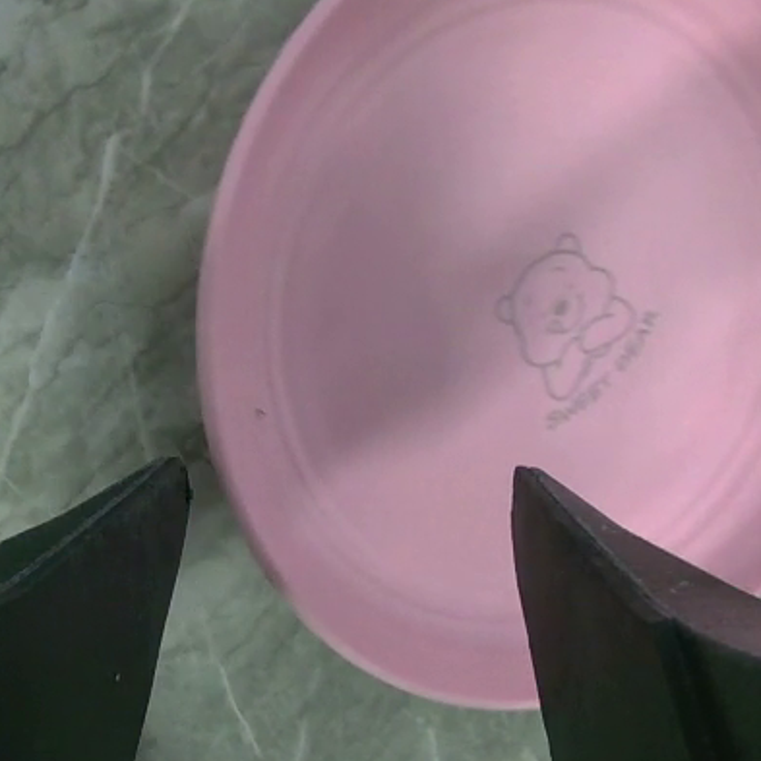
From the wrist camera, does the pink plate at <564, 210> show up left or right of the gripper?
Right
